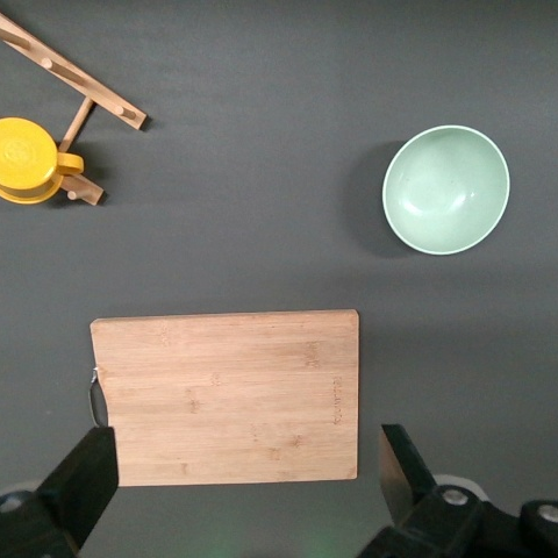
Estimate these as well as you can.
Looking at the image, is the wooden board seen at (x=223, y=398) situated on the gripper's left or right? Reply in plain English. Relative to the gripper, the wooden board seen at (x=223, y=398) is on the left.
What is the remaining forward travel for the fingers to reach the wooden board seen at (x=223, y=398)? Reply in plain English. Ignoring sideways offset, the wooden board seen at (x=223, y=398) is ahead of the fingertips along the tool axis by 40.7 cm.
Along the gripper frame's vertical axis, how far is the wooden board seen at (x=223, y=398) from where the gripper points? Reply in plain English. The TCP, moving up or down in the gripper's frame to center on the wooden board seen at (x=223, y=398), needs to go 12.1 cm down.
